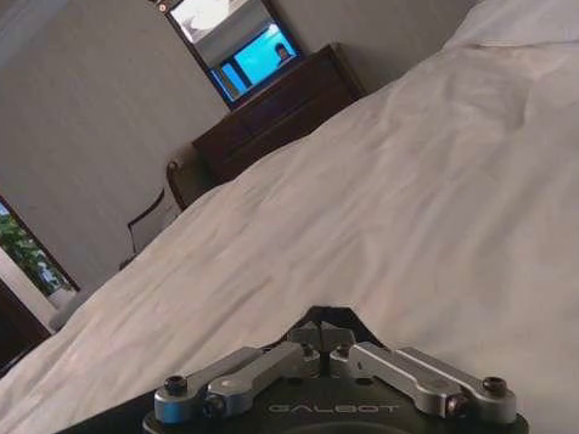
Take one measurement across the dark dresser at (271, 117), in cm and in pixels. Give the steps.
True size: about 115.8 cm
Edges: (203, 160), (348, 69)
Apparent size = sqrt((348 - 203)^2 + (160 - 69)^2) = 171 px
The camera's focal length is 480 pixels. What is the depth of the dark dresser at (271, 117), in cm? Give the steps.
Depth = focal length * true size / apparent size = 480 * 115.8 / 171 = 325.1 cm
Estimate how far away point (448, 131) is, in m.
0.61
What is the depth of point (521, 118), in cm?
54.7
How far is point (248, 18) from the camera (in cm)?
340.2
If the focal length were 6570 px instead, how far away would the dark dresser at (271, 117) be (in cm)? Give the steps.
Depth = focal length * true size / apparent size = 6570 * 115.8 / 171 = 4449.2 cm
